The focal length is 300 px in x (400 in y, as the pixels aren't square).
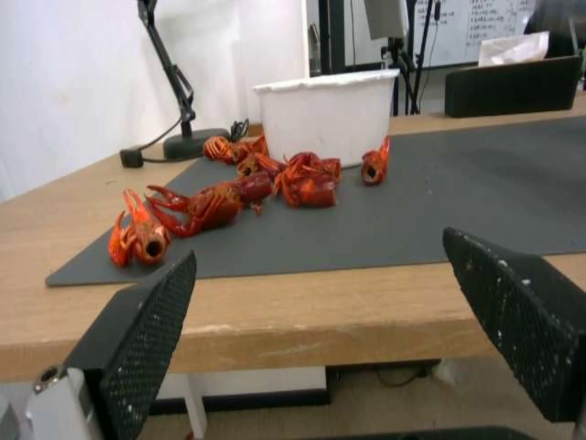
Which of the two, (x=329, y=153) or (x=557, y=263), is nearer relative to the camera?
(x=557, y=263)

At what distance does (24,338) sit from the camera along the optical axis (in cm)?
19.5

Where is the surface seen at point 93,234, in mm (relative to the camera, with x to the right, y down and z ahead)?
(-223, 9, 330)

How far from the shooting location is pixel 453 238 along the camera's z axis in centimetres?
11.2

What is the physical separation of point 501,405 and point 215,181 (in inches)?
44.49

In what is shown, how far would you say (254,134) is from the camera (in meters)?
0.756

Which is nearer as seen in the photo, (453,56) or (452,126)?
(452,126)

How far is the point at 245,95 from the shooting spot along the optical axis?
781 millimetres

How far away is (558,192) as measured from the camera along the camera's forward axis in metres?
0.274

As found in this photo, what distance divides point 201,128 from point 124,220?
0.518 meters

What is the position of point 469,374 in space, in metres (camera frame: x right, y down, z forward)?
(0.670, 0.429, 1.124)

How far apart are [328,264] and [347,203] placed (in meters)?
0.104

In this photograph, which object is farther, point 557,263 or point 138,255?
point 138,255

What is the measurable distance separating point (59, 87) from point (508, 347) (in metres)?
1.037

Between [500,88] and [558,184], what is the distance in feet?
1.381

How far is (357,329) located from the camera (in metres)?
0.167

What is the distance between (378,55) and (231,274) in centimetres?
273.6

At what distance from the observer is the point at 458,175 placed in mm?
344

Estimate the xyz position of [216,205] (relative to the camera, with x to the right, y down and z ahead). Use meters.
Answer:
(-0.073, -0.013, 0.285)

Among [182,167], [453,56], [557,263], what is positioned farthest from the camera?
[453,56]

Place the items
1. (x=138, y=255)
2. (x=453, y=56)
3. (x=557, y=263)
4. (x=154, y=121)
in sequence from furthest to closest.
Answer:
(x=453, y=56)
(x=154, y=121)
(x=138, y=255)
(x=557, y=263)

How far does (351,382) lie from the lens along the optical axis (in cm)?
114.5

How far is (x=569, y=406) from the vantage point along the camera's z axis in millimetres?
68
